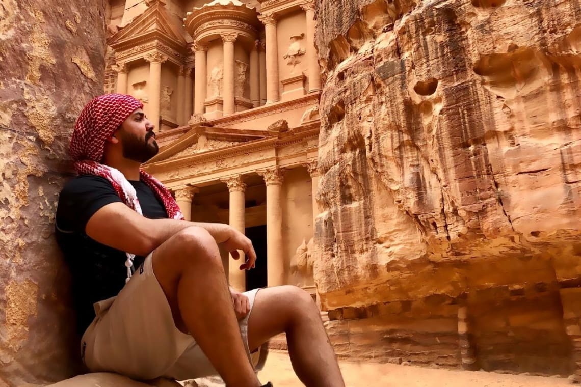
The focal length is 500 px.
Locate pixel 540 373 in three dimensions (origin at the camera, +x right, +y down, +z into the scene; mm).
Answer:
(2817, 2026, 5664)

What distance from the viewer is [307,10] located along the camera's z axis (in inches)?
896

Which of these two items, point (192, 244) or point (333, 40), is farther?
point (333, 40)

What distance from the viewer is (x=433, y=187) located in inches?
222

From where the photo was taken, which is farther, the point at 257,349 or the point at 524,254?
the point at 524,254

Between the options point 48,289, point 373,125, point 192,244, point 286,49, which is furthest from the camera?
point 286,49

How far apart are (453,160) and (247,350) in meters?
3.82

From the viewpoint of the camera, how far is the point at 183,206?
1914 cm

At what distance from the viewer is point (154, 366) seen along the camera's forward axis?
86.9 inches

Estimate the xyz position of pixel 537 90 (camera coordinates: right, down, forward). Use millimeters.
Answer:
(2505, -1047, 5109)

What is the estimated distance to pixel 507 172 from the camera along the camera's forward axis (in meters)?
5.05

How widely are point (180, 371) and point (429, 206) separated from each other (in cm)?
384

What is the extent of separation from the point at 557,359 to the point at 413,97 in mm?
3375

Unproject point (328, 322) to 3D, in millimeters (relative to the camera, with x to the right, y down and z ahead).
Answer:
(621, 2106, 8242)

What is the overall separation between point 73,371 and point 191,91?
26.7 metres

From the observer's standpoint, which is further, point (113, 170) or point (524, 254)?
point (524, 254)

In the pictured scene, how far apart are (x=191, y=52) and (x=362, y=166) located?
2385cm

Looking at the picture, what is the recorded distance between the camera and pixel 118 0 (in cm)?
3222

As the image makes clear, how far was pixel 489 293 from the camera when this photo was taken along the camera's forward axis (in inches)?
249

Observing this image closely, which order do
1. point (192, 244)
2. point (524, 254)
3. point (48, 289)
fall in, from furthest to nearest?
1. point (524, 254)
2. point (48, 289)
3. point (192, 244)

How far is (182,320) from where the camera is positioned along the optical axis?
218 cm

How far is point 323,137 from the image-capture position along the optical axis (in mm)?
7797

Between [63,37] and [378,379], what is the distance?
18.1ft
